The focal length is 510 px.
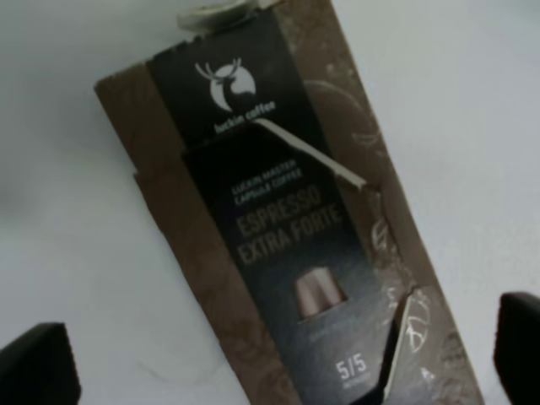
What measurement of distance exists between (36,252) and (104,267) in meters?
0.019

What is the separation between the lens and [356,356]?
0.518 feet

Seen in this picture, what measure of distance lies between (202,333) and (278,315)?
0.092ft

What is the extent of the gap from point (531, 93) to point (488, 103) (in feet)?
0.046

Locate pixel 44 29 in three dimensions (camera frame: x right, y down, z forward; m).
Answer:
(-0.061, -0.045, 0.139)

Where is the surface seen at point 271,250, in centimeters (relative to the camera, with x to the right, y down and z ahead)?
(0.1, 1.5, 14.9)

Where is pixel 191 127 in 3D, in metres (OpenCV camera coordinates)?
(-0.021, -0.019, 0.140)

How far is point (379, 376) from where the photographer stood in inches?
6.30

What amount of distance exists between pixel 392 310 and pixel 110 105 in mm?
101

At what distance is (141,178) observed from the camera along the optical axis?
0.141 meters

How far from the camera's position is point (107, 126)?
14.5cm

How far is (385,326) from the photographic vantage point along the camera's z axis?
0.516 ft

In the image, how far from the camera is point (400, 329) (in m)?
0.158

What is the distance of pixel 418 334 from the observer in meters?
0.159

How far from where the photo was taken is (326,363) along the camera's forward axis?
157mm

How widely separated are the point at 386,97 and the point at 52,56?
0.316ft

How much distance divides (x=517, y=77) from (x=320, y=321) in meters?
0.096

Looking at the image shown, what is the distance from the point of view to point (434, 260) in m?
0.168
